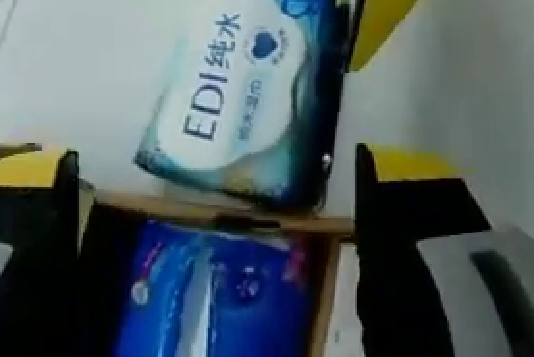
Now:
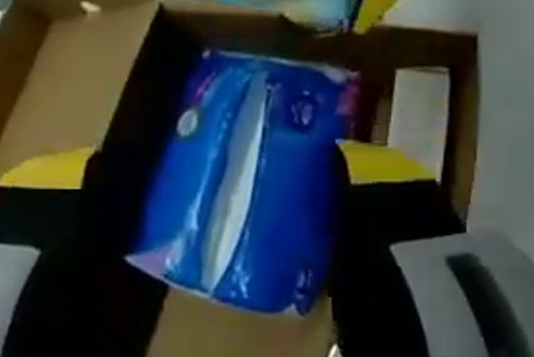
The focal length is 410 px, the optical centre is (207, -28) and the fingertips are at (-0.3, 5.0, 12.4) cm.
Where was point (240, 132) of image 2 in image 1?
[189, 306]
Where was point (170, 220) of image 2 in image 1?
out of view
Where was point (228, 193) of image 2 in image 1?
[186, 352]
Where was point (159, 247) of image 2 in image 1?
out of view
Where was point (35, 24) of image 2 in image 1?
out of view
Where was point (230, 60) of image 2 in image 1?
[174, 234]
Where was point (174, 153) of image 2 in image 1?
[132, 319]
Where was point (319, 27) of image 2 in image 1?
[262, 195]
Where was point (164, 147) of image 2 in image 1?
[123, 309]
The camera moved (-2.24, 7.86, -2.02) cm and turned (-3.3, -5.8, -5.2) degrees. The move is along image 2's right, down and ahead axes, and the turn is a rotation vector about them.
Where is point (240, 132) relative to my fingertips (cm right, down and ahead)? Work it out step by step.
In image 1: (189, 306)
Lens distortion: too large to triangulate
Estimated depth ~ 18.1 cm
Right of the camera ~ 1.5 cm
Down from the camera ~ 7.5 cm
Offset = (right, down, depth) - fingertips = (1.5, 7.5, 18.1) - (-0.3, 5.0, 12.4) = (1.8, 2.5, 5.7) cm
Is that point where the fingertips would close? no
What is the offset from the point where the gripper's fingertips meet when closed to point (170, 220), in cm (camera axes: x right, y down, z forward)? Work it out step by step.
In image 1: out of view, so can't triangulate
Estimated depth ~ 17.0 cm
Right of the camera ~ -1.7 cm
Down from the camera ~ 11.9 cm
Offset = (right, down, depth) - fingertips = (-1.7, 11.9, 17.0) - (-0.3, 5.0, 12.4) = (-1.4, 6.9, 4.6) cm
Is that point where the fingertips would close? no
